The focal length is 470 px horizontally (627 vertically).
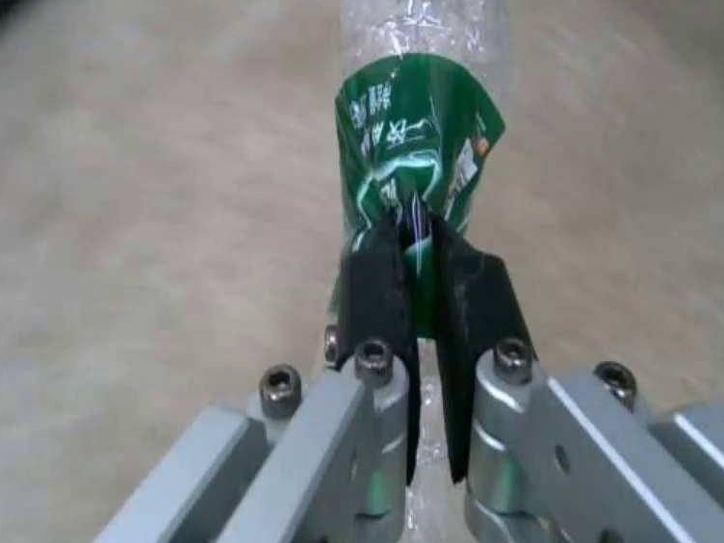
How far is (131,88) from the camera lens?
566 millimetres

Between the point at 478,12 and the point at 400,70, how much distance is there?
3.1 cm

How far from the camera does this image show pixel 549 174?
1.151 ft

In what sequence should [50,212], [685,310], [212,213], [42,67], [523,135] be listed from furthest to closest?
[42,67] → [50,212] → [212,213] → [523,135] → [685,310]

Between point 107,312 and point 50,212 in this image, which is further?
point 50,212

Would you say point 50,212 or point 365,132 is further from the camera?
point 50,212

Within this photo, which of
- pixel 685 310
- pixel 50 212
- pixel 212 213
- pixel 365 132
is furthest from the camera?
pixel 50 212

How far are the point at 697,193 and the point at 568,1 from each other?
169 mm

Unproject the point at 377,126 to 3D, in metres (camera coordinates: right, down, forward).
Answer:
(0.005, -0.033, 0.140)

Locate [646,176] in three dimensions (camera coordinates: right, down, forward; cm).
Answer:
(20.2, -5.0, 32.5)

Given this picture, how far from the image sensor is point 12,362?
47.2cm

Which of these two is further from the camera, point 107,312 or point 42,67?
point 42,67

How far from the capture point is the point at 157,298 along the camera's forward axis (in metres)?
0.438

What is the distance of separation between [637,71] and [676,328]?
158mm

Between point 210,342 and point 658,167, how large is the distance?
36.1 centimetres

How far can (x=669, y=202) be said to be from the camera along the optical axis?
315 millimetres

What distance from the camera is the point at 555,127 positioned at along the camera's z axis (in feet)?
1.189

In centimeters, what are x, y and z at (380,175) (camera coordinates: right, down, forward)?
(0.6, -2.1, 13.9)

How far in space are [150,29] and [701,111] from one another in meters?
0.598

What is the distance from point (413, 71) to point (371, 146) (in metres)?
0.021

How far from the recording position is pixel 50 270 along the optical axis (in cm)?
50.0

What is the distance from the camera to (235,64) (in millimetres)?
517

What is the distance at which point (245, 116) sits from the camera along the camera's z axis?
18.96 inches
